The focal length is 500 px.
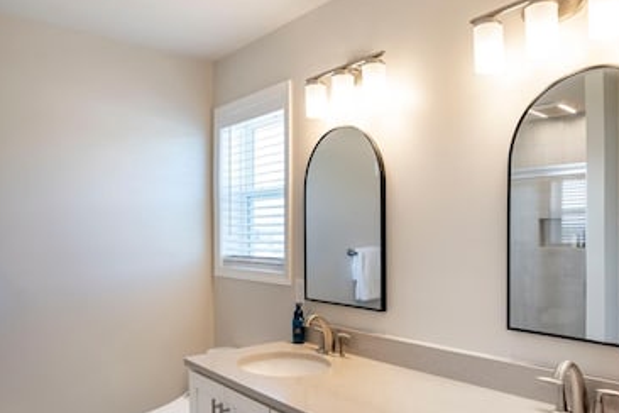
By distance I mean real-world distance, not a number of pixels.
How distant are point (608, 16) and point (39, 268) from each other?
8.67ft

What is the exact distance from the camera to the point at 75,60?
2812mm

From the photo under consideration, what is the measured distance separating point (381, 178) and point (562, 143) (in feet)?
2.47

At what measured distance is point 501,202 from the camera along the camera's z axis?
1.57 metres

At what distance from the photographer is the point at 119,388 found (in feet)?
9.23

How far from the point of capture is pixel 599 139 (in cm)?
133

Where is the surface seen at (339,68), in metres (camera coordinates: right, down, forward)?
(0.14, -0.58, 2.18)

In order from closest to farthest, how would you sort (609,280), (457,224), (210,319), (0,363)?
(609,280)
(457,224)
(0,363)
(210,319)

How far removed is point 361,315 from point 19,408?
176 centimetres

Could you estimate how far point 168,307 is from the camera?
3007 mm

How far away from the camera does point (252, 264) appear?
2.82m

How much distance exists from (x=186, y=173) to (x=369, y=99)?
144 centimetres

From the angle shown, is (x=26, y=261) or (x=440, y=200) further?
(x=26, y=261)

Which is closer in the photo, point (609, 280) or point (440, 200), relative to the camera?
point (609, 280)

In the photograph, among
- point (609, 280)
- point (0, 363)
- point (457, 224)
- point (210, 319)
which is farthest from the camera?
point (210, 319)

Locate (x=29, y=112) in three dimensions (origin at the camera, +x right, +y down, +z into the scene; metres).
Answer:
(-1.34, -0.45, 2.68)

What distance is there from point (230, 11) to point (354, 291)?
1.46 meters

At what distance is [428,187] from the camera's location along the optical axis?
71.9 inches

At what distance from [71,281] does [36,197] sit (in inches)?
17.8

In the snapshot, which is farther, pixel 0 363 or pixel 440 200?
pixel 0 363

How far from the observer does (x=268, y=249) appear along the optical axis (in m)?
2.71

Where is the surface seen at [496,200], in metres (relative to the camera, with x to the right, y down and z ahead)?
(0.62, -0.02, 1.59)

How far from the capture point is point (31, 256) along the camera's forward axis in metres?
2.63
